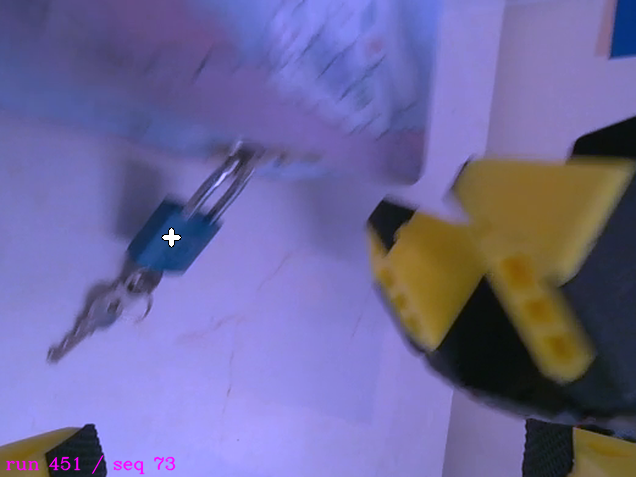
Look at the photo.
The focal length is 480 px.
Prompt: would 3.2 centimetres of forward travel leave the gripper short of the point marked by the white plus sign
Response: yes

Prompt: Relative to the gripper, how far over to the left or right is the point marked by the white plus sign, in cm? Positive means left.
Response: 4.6

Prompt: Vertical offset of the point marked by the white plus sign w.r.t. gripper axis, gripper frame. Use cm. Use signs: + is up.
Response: 1.3

